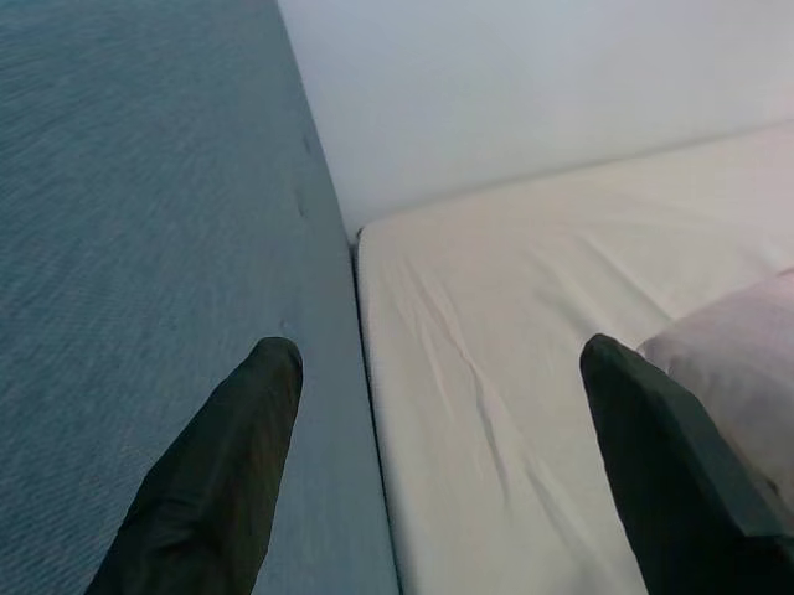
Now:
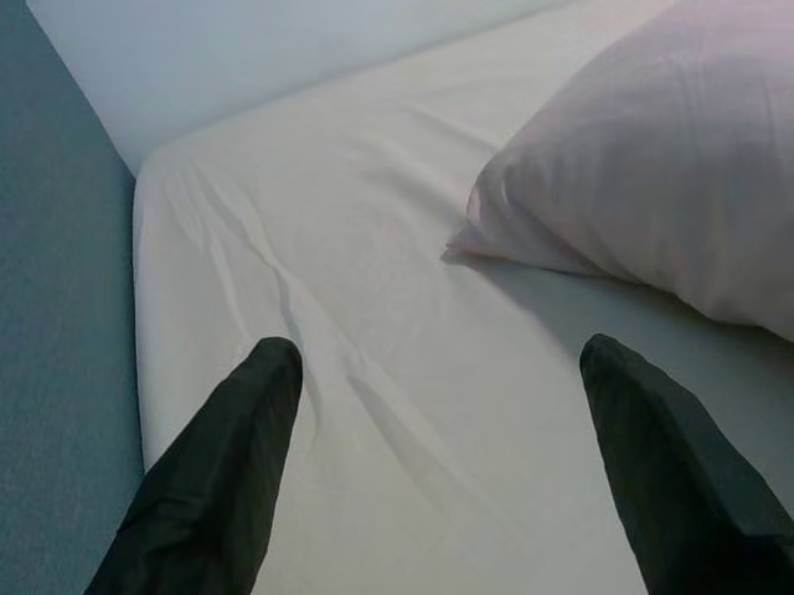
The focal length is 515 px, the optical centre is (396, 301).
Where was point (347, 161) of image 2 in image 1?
[528, 275]
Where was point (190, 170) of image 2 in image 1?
[396, 247]
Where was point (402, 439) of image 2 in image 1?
[567, 534]
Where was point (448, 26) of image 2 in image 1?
[624, 147]
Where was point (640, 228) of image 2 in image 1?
[767, 448]
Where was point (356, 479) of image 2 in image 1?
[535, 553]
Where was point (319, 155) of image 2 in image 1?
[503, 261]
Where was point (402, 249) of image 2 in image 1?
[571, 376]
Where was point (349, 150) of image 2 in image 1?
[529, 263]
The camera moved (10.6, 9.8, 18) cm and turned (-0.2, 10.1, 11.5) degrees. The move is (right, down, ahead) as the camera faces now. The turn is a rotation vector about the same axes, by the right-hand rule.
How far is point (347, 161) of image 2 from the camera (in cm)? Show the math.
Match in image 1: (528, 275)
Lens distortion: small
Corrected for the turn = (528, 275) rotated by (0.2, -10.1, -11.5) degrees = (427, 258)
Disparity in y = 258 − 161 = 97 px
Pixels from centre = 258 − 301 = -43 px
Depth = (focal length × move down − pixels from centre × move ahead) / disparity = (515 × 9.8 − (-43) × 18) / 97 = (5047 − (-774)) / 97 = 5821 / 97 = 60.0 cm
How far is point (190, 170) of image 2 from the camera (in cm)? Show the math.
Match in image 1: (396, 247)
Lens distortion: small
Corrected for the turn = (396, 247) rotated by (0.2, -10.1, -11.5) degrees = (294, 255)
Disparity in x = 294 − 190 = 104 px
Pixels from centre = 294 − 396 = -102 px
Depth = (focal length × move right − pixels from centre × move ahead) / disparity = (515 × 10.6 − (-102) × 18) / 104 = (5459 − (-1836)) / 104 = 7295 / 104 = 70.1 cm
